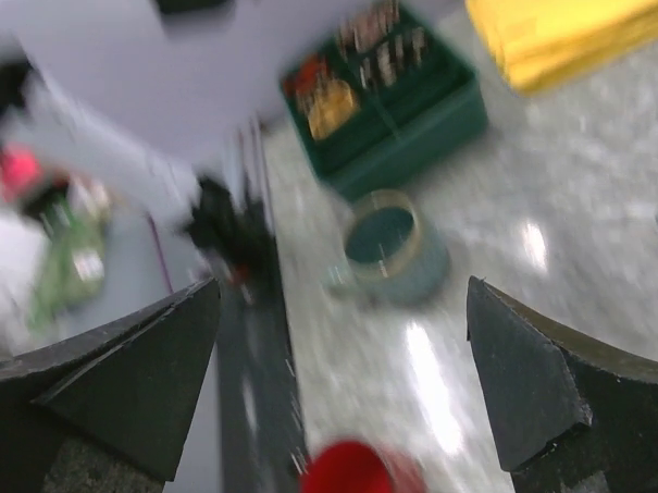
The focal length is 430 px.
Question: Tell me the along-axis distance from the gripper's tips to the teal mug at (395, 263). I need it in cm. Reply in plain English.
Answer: I'd say 17.0 cm.

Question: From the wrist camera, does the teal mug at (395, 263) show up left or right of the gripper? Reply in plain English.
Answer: Right!

